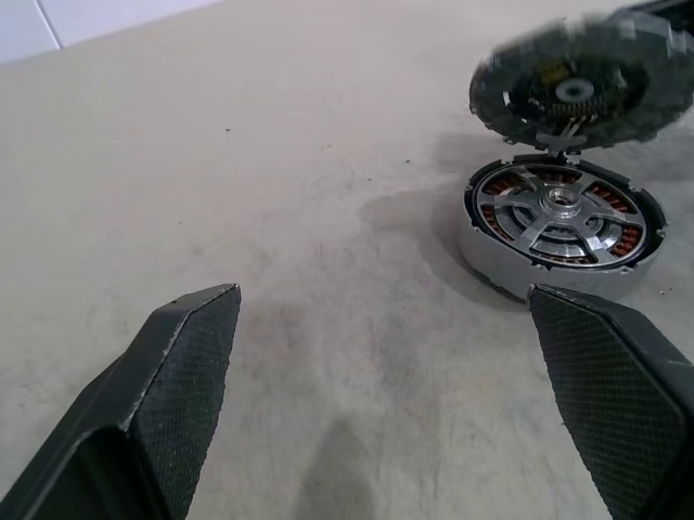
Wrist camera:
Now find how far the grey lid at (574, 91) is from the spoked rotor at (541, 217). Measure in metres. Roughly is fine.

approx. 0.05 metres

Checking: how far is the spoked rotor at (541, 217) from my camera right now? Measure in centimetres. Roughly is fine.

approx. 19 centimetres

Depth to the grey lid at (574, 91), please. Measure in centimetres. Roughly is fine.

approx. 17 centimetres

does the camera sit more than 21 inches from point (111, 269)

no

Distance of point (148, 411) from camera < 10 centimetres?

yes

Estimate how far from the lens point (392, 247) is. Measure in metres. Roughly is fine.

approx. 0.23 metres

